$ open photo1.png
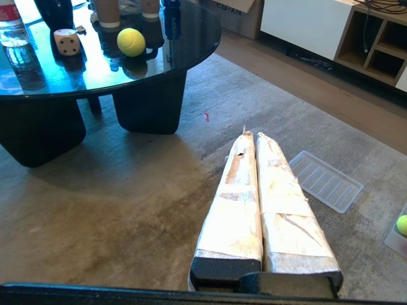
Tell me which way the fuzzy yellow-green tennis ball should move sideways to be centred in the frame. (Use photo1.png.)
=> right
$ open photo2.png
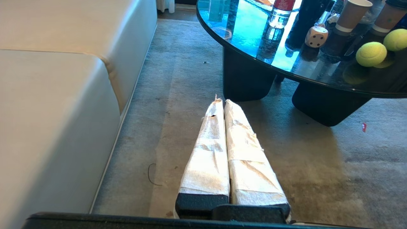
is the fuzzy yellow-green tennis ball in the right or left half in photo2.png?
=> right
